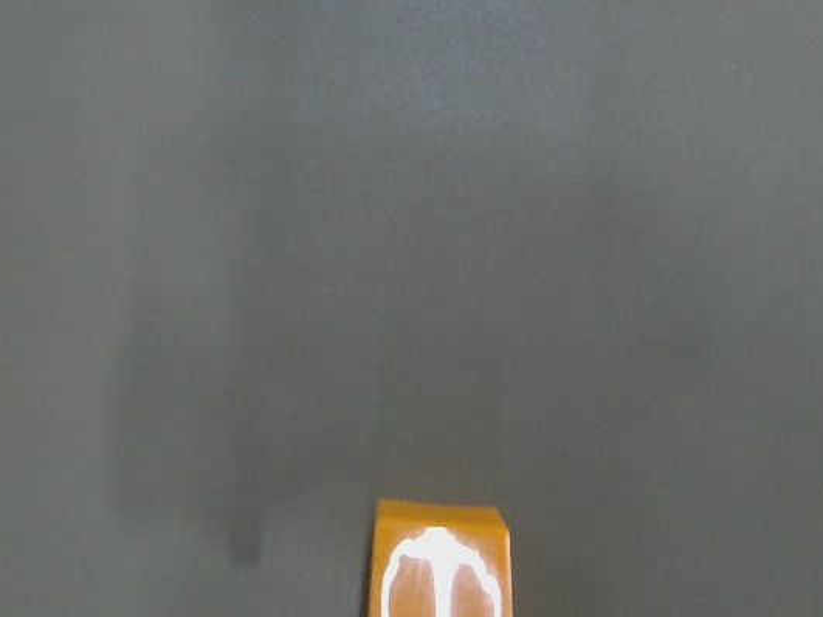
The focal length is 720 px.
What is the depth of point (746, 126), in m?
0.190
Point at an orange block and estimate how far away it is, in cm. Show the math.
Position in the image: (439, 577)
Endpoints: (371, 565), (509, 565)
Span in pixels = 509 − 371 = 138 px
Physical span ≈ 3.1 cm
Depth = focal length × physical span / span in pixels = 720 × 3.1 / 138 = 16.2 cm
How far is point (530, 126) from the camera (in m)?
0.192
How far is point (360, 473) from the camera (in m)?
0.185
